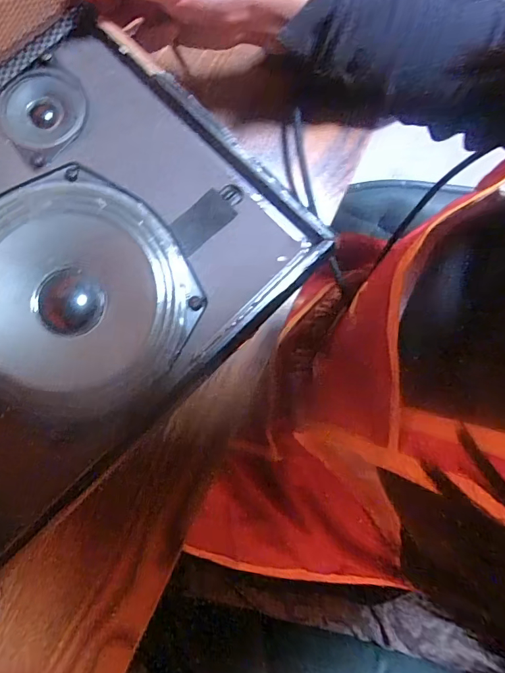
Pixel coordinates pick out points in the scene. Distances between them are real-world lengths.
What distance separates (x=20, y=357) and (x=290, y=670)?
0.537 meters

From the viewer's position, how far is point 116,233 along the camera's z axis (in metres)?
0.213

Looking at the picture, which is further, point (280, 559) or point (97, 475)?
point (280, 559)

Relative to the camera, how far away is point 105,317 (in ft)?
0.709

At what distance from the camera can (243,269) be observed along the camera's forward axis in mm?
230

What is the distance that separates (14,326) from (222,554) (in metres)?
0.393

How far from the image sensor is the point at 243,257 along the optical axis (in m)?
0.230

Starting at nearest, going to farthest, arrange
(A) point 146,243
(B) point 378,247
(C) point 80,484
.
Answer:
(C) point 80,484
(A) point 146,243
(B) point 378,247

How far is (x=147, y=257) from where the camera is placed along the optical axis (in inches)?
8.51

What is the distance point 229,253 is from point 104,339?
81 millimetres

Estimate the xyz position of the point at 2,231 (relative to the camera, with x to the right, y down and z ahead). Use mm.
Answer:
(-135, -58, 197)

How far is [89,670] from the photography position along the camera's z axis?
0.276 metres

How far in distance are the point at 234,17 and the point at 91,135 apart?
0.372 feet

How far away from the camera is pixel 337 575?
0.470 m

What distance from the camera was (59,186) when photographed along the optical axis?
0.204 metres

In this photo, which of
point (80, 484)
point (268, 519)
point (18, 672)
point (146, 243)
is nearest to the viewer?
point (80, 484)

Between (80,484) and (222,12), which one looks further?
(222,12)

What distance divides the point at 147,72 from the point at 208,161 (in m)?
0.062

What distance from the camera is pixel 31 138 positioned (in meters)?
0.205

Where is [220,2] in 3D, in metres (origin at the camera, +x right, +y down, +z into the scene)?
(-0.019, -0.193, 0.222)

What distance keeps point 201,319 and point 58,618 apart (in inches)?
8.71

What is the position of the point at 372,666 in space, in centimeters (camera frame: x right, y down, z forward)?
(11.9, 36.9, 59.0)

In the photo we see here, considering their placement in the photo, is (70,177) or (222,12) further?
(222,12)
